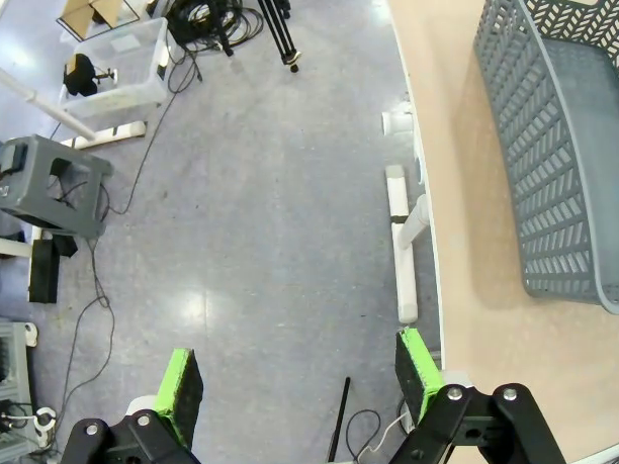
Tell me which of the surface at (469,335) and the surface at (302,448) sits nearer to the lens.
Answer: the surface at (469,335)
Tell me which of the surface at (10,110) and the surface at (252,133) sits nearer to the lens.
Answer: the surface at (252,133)
Is the surface at (290,339) less than 2 m from the camera?
Answer: yep
